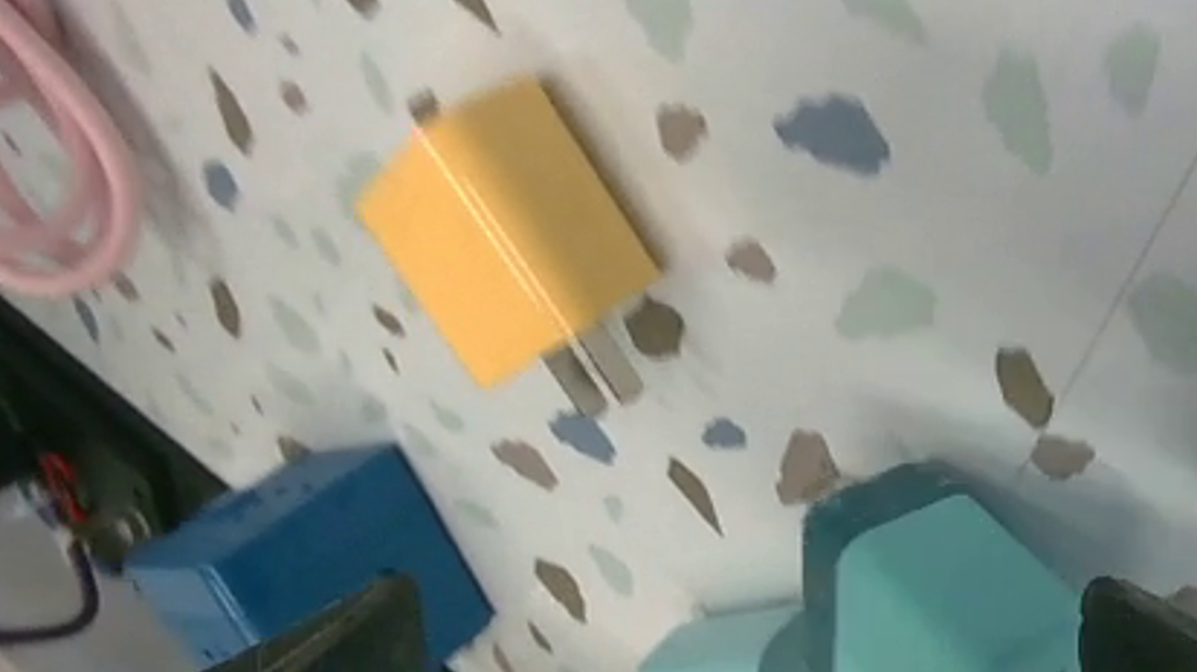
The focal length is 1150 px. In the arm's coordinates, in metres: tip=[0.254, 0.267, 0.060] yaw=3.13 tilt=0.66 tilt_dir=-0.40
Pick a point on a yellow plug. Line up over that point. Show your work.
Yellow plug: at (494, 218)
Where the gripper would land: (952, 411)
Offset right in the picture ≈ -0.073 m
Offset up in the picture ≈ 0.024 m
Picture right, in the arm's axes = (cos(yaw), sin(yaw)) = (cos(3.13), sin(3.13)) = (-1.000, 0.012)
Picture up, in the arm's axes = (-sin(yaw), cos(yaw)) = (-0.012, -1.000)
Move = offset right × picture right + offset up × picture up = -0.073 × (-1.000, 0.012) + 0.024 × (-0.012, -1.000) = (0.073, -0.025) m
New position = tip + move = (0.254, 0.267) + (0.073, -0.025) = (0.327, 0.242) m
Length of the move = √(0.073² + (-0.025)²) = 0.077 m
Lined up to begin with (within 0.02 m)? 0.077 ≥ 0.02, so no
